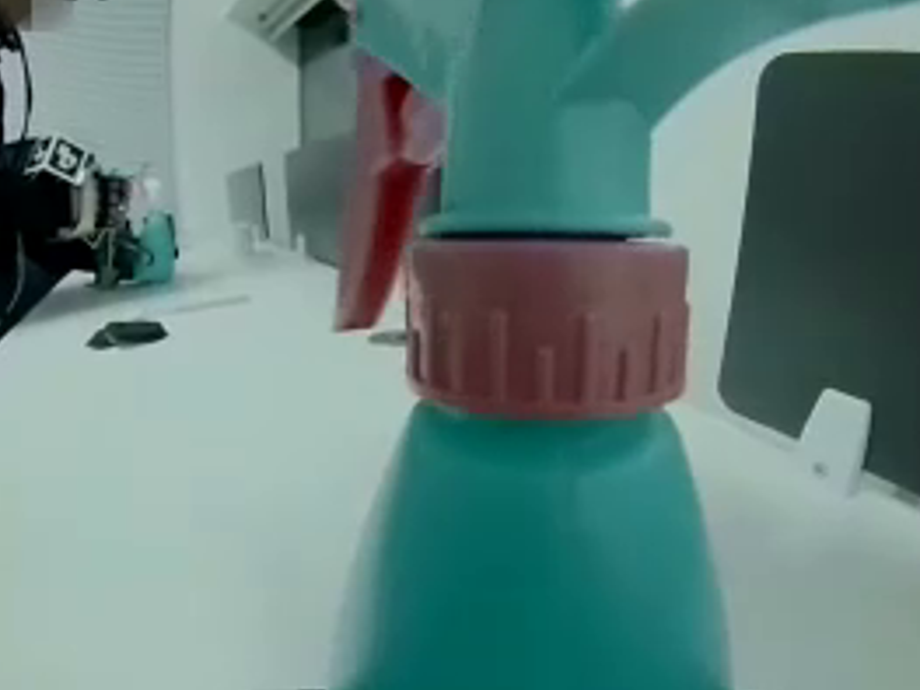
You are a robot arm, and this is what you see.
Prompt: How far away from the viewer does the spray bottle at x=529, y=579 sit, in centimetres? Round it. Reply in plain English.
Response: From where the picture was taken, the spray bottle at x=529, y=579 is about 7 cm away.

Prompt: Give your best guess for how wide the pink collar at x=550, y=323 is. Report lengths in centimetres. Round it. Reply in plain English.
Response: From the image, the width of the pink collar at x=550, y=323 is estimated at 2 cm.

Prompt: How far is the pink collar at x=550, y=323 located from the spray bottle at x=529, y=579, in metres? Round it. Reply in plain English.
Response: Going straight from the pink collar at x=550, y=323 to the spray bottle at x=529, y=579 covers 0.03 m.

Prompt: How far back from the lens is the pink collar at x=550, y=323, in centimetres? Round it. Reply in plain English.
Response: Seen from the camera, the pink collar at x=550, y=323 lies at a depth of 6 cm.

